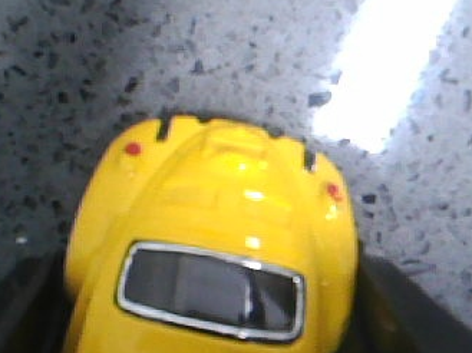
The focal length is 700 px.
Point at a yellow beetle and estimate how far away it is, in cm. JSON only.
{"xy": [214, 254], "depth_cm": 9.7}
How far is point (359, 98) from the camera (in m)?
0.13
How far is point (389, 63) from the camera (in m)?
0.13
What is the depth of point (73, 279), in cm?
10.9
